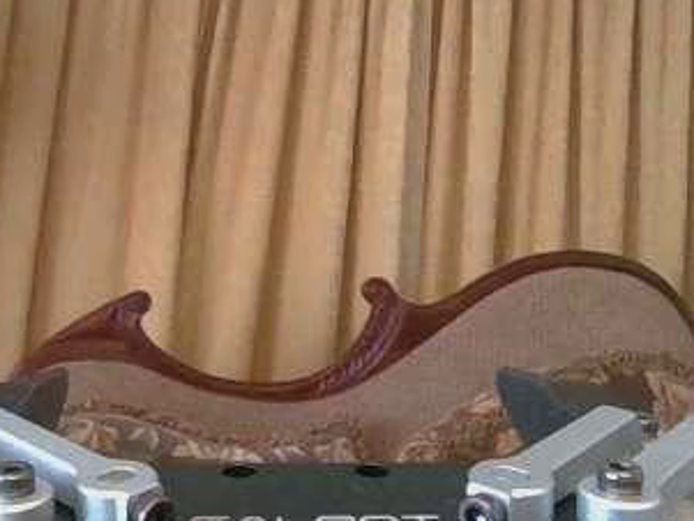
The point at (234, 275) is how far from the camera (metres)?
about 2.62 meters
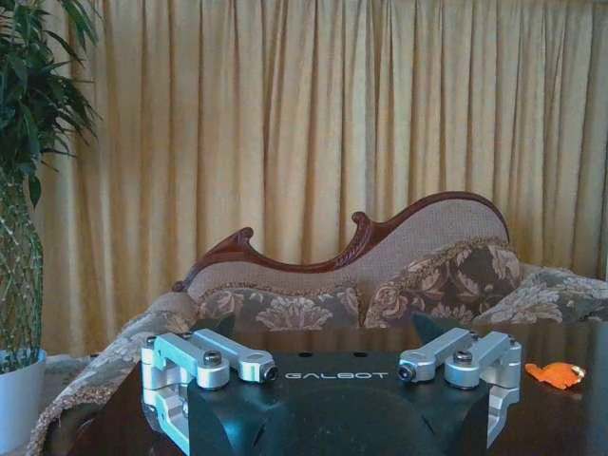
The point at (280, 116) is how far from the camera (metres)?
about 2.29 meters
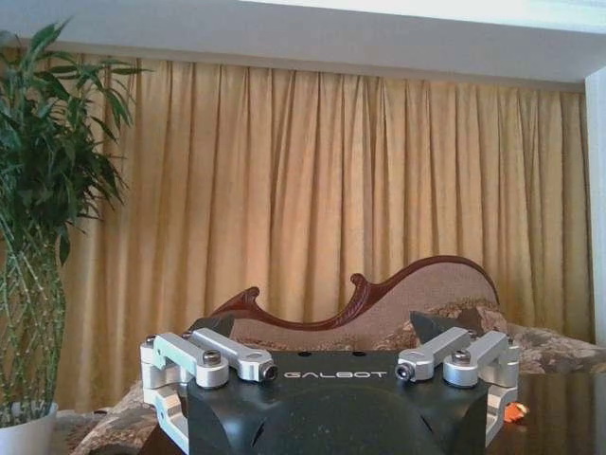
The point at (32, 193) is how far from the camera (metres)?
about 1.62 meters
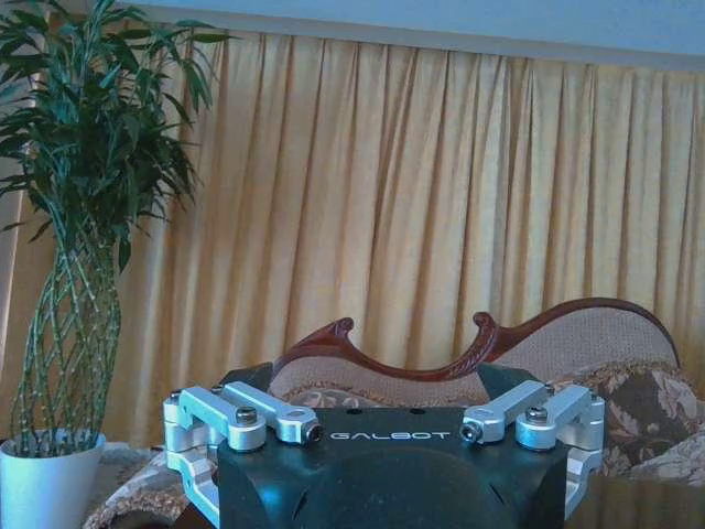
The point at (604, 60) is how far from the camera (metres)?
about 2.29 meters
